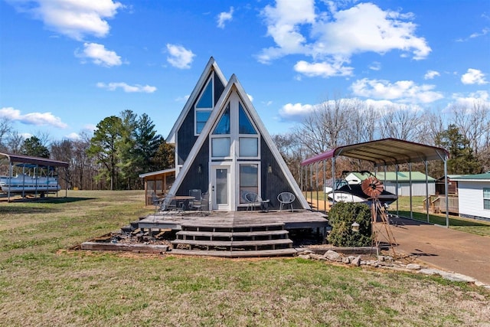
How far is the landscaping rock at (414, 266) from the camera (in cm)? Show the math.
Edges: (405, 266), (421, 267)
True size ≈ 33.5 cm
Apparent size = √((421 - 405)² + (267 - 266)²) = 16 px
Focal length ≈ 300 px
Distance from the camera = focal length × true size / apparent size = 300 × 33.5 / 16 = 628.1 cm
